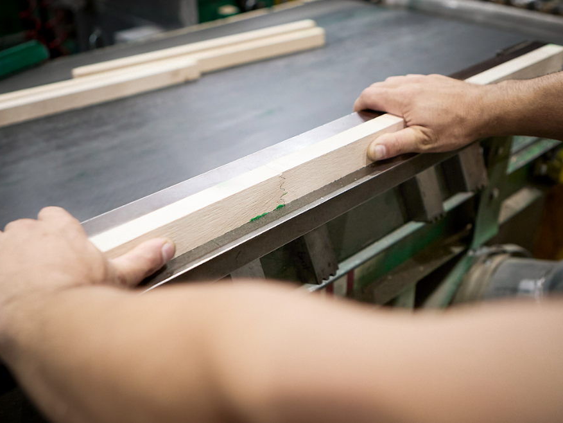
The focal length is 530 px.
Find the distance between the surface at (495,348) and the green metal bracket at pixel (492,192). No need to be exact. 65 cm.
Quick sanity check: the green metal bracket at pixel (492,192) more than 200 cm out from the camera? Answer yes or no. No.
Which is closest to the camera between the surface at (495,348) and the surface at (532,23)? The surface at (495,348).
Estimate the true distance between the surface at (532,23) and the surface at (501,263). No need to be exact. 53 cm.
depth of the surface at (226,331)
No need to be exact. 32 cm.
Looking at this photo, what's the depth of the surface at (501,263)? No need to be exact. 96 cm.
